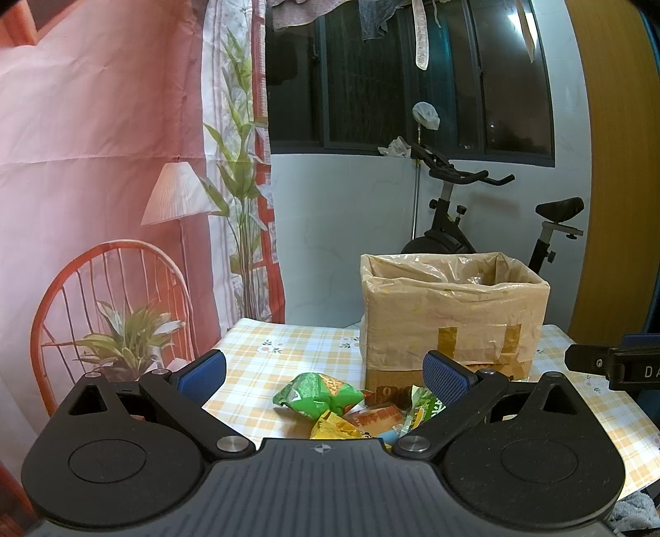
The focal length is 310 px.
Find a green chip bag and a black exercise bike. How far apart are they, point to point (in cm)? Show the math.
Green chip bag: pixel (312, 394), depth ≈ 41.7 cm
Black exercise bike: pixel (445, 237), depth ≈ 150.9 cm
Difference across the image ≈ 75.4 cm
Depth difference = 150.9 − 41.7 = 109.2 cm
Distance = √(difference across the image² + depth difference²) = √(75.4² + 109.2²) = 132.7 cm
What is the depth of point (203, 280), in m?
0.696
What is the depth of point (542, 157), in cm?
121.4
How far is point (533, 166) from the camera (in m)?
1.240
